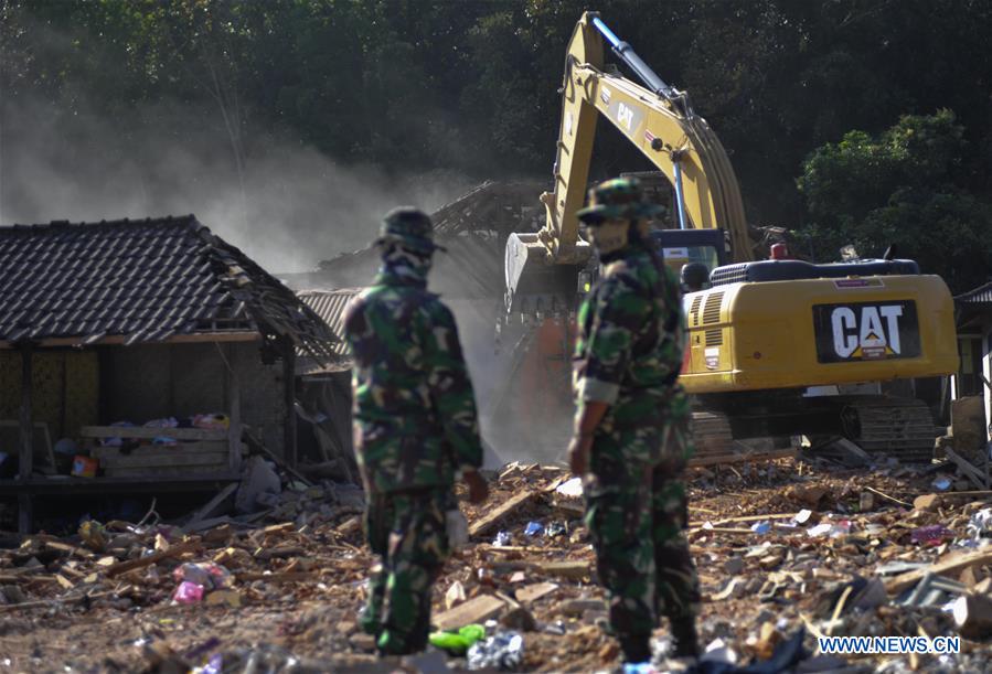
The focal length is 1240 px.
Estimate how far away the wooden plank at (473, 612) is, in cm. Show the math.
Opposite edges: (435, 628), (500, 599)
True span ≈ 37.2 cm
Span in pixels = √((500 − 435)² + (628 − 599)²) = 71 px
Depth = focal length × true span ÷ span in pixels = 1240 × 37.2 ÷ 71 = 649.7 cm
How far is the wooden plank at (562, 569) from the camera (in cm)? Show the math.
Opposite edges: (531, 569), (593, 569)
True span ≈ 39.5 cm
Span in pixels = 593 − 531 = 62 px
Depth = focal length × true span ÷ span in pixels = 1240 × 39.5 ÷ 62 = 790.0 cm
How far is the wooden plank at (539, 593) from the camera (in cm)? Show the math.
Opposite edges: (516, 600), (558, 584)
True span ≈ 26.3 cm
Span in pixels = √((558 − 516)² + (600 − 584)²) = 45 px
Depth = focal length × true span ÷ span in pixels = 1240 × 26.3 ÷ 45 = 724.7 cm
